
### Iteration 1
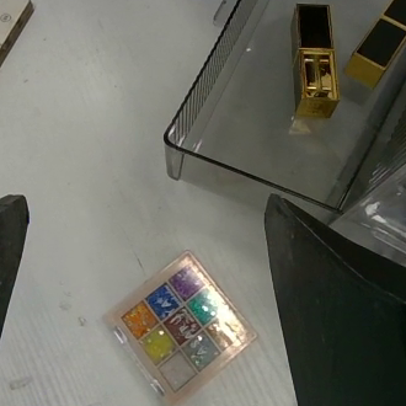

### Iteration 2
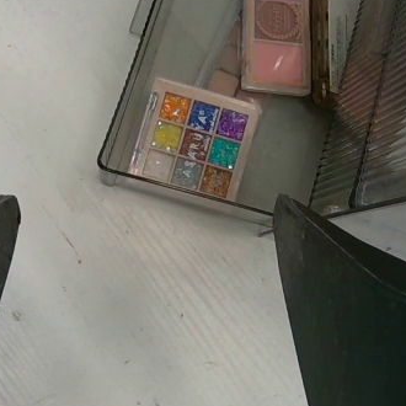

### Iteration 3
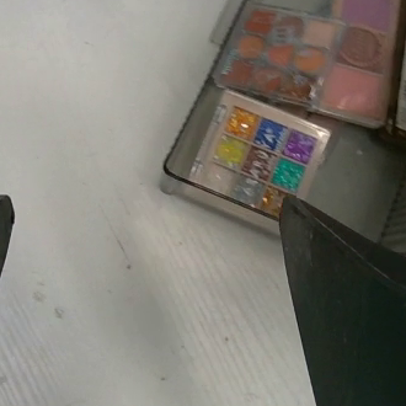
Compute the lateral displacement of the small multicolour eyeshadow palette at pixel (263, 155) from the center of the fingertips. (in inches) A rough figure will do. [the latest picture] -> Roughly 3 in right for the small multicolour eyeshadow palette at pixel (263, 155).
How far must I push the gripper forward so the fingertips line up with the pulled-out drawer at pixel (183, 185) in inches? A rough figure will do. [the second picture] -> I'd say 4 in.
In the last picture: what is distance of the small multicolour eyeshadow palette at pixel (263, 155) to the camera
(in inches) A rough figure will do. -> Estimated at 12 in.
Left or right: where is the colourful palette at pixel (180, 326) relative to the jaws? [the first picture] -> Right, judging by the image.
